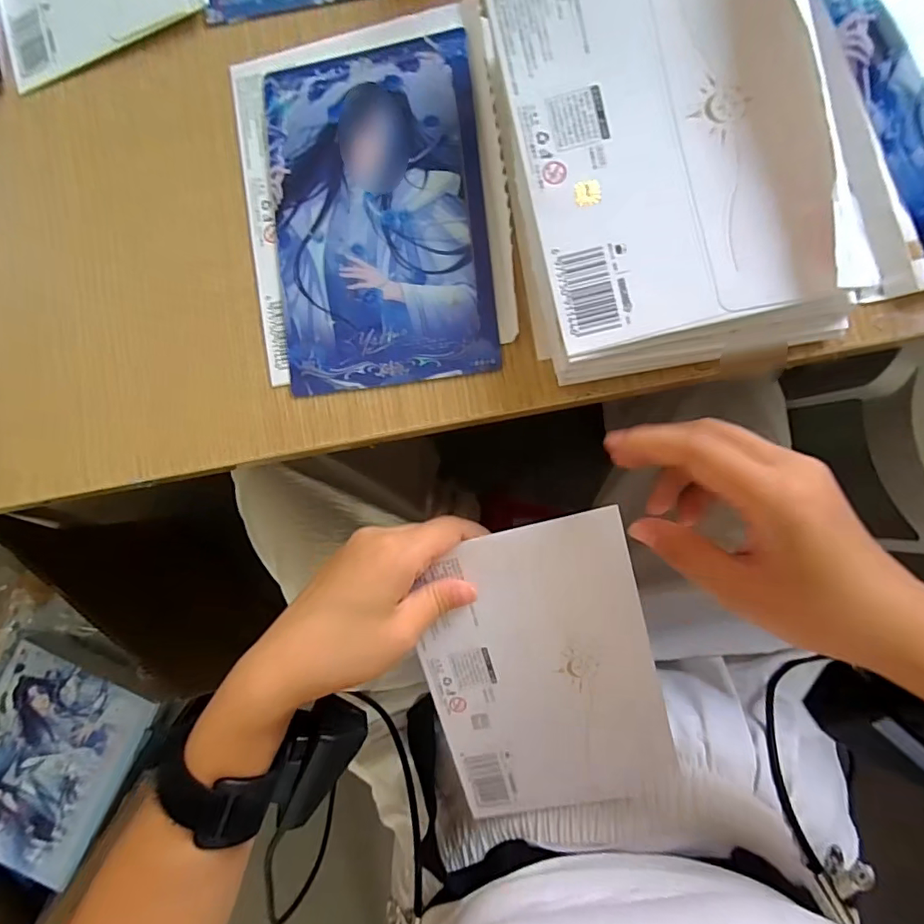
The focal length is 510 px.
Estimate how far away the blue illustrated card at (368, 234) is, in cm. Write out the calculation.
Edge pixels: (361, 50), (396, 383)
Real span ≈ 17.0 cm
Span in pixels = sqrt((396 - 361)^2 + (383 - 50)^2) = 335 px
Distance from the camera = focal length * real span / span in pixels = 510 * 17.0 / 335 = 25.9 cm
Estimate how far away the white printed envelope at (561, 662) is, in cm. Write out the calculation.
Edge pixels: (506, 531), (571, 806)
Real span ≈ 16.0 cm
Span in pixels = sqrt((571 - 506)^2 + (806 - 531)^2) = 283 px
Distance from the camera = focal length * real span / span in pixels = 510 * 16.0 / 283 = 28.8 cm
